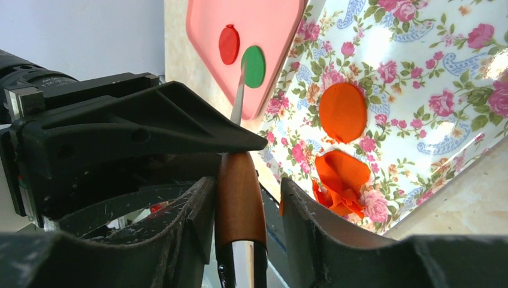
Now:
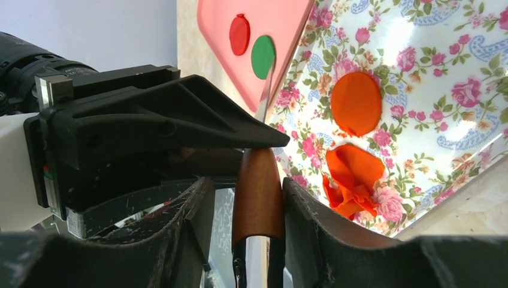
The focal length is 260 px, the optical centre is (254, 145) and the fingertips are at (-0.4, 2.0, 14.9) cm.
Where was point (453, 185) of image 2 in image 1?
[432, 187]
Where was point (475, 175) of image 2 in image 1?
[451, 178]
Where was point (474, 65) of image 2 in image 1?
[448, 78]
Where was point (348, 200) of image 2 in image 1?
[337, 203]
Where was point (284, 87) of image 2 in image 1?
[274, 96]
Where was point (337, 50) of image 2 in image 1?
[324, 61]
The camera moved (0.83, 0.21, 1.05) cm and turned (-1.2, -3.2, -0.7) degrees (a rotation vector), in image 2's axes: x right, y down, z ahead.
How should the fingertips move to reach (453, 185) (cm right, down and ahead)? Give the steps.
Same point in image 1: (432, 187)
Lens distortion: small
Without the rotation = (432, 187) rotated by (1.2, 3.2, 0.7) degrees = (453, 185)
Disparity in x = 453 - 453 = 0 px, too small to triangulate
Depth by eye ≈ 19.5 cm
Right of the camera ≈ 15.2 cm
Down from the camera ≈ 3.0 cm
From the fingertips = (right, down, depth) - fingertips = (15.2, 3.0, 19.5) - (-0.4, 2.0, 14.9) = (15.6, 1.0, 4.6) cm
Between the fingers? no
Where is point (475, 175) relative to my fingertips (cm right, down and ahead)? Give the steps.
Same point in image 1: (451, 178)
Lens distortion: small
Without the rotation = (451, 178) rotated by (1.2, 3.2, 0.7) degrees = (474, 176)
Disparity in x = 474 - 475 = -1 px, too small to triangulate
Depth by eye ≈ 17.8 cm
Right of the camera ≈ 15.4 cm
Down from the camera ≈ 2.1 cm
From the fingertips = (right, down, depth) - fingertips = (15.4, 2.1, 17.8) - (-0.4, 2.0, 14.9) = (15.8, 0.1, 2.9) cm
Between the fingers? no
